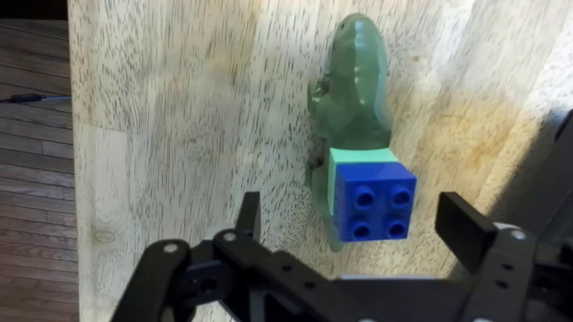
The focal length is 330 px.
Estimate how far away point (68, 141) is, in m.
1.149
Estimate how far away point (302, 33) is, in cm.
20.0
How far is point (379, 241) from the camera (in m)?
0.272
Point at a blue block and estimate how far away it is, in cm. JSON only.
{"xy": [374, 186], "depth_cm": 14.7}
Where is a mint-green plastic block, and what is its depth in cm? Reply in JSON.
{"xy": [343, 157], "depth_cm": 17.0}
